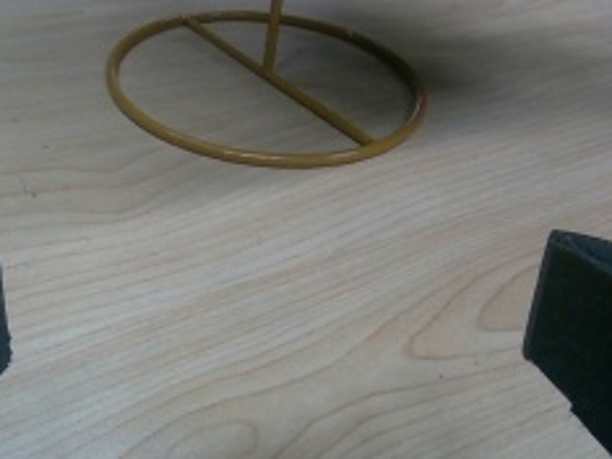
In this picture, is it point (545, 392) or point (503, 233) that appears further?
point (503, 233)

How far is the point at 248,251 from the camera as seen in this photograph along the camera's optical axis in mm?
195

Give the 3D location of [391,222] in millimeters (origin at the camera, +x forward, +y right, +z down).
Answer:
(220, 31, -2)

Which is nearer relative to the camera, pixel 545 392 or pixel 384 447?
pixel 384 447

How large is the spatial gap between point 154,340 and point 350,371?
5.7cm

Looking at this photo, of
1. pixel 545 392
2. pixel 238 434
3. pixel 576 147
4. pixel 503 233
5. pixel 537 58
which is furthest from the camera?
pixel 537 58

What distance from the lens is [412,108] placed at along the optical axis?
295mm

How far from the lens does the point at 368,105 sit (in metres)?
0.291

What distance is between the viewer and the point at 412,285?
197mm

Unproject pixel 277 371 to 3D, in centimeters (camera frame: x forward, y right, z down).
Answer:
(16.0, -0.9, 4.0)

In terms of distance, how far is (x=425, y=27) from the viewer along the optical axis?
385 millimetres

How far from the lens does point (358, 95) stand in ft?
0.975

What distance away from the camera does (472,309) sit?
193 mm

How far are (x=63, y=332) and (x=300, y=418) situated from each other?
0.234ft

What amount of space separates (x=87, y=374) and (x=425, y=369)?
0.096 meters

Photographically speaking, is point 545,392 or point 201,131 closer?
point 545,392

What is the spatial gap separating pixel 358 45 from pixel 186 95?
0.406 ft

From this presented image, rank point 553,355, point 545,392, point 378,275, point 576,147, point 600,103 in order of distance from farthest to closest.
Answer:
point 600,103 → point 576,147 → point 378,275 → point 545,392 → point 553,355

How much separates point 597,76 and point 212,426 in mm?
320

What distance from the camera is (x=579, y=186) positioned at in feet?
0.859

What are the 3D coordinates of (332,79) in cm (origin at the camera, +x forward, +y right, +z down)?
(30.7, 1.2, -8.0)

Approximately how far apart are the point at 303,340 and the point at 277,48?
0.692 ft

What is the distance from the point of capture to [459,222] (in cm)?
22.7
